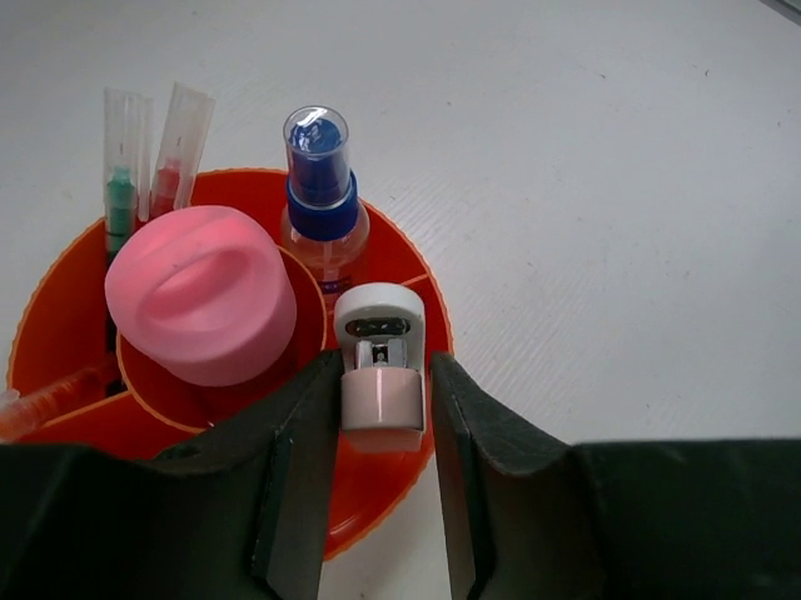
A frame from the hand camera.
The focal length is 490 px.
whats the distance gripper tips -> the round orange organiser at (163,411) 64 mm
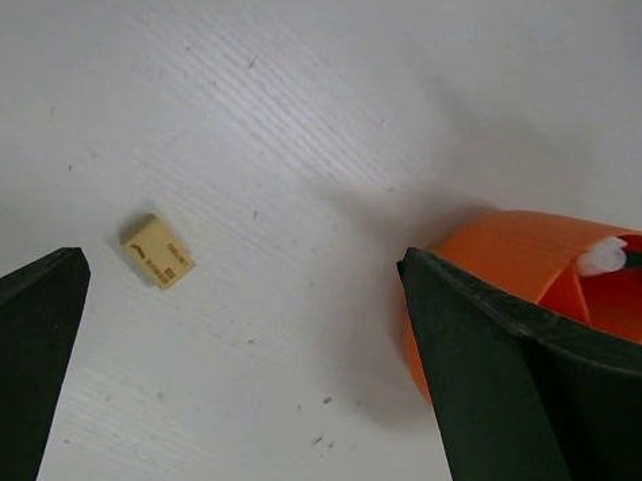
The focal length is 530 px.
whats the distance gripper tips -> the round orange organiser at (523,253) 183 mm
